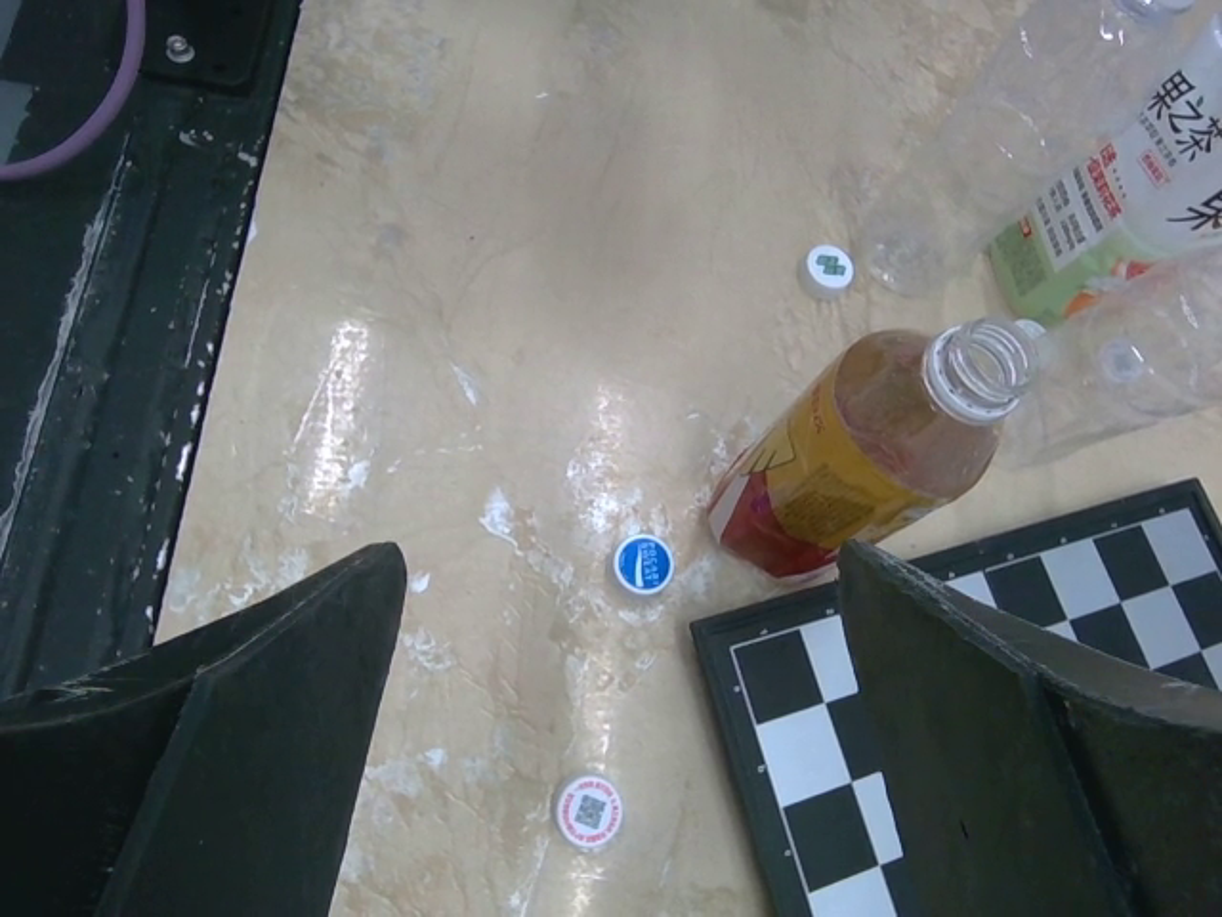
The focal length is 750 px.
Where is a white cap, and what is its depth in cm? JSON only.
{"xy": [825, 272], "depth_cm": 43.1}
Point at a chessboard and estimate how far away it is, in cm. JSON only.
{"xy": [1117, 577], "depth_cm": 39.4}
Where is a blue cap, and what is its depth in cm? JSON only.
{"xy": [642, 562], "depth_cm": 35.3}
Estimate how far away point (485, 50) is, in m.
0.45
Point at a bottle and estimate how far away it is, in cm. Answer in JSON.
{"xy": [892, 434], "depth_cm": 24.2}
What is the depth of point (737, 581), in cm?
37.5
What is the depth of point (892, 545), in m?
0.40
